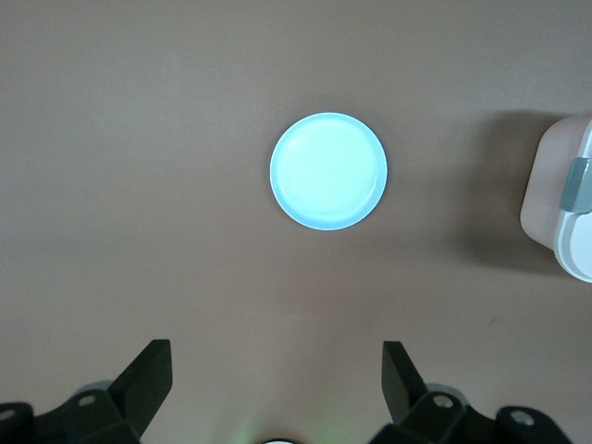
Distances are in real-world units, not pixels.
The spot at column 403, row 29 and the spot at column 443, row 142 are 0.182 meters apart.
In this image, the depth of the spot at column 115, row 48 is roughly 0.559 meters.
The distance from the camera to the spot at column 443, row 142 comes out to 0.567 meters.
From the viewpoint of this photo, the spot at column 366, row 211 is 0.582 meters away.
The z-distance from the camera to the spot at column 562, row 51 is 0.530 meters.
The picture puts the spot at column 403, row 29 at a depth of 0.534 meters.
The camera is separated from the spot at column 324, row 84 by 0.557 meters.
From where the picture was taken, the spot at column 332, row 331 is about 0.646 meters away.
